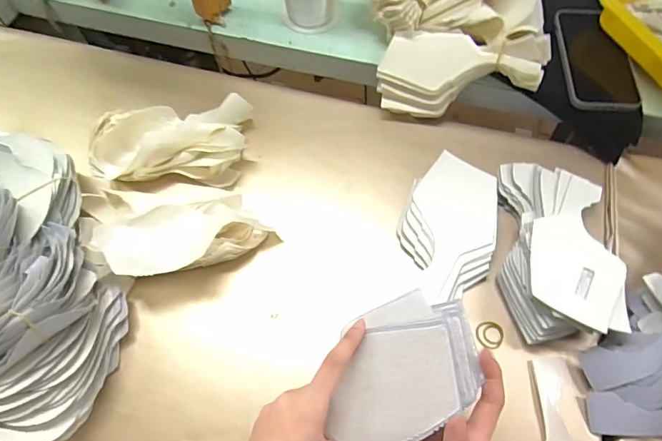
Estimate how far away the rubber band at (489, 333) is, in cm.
45.0
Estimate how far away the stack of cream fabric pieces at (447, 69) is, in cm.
55.7
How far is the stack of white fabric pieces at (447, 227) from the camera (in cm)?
48.8
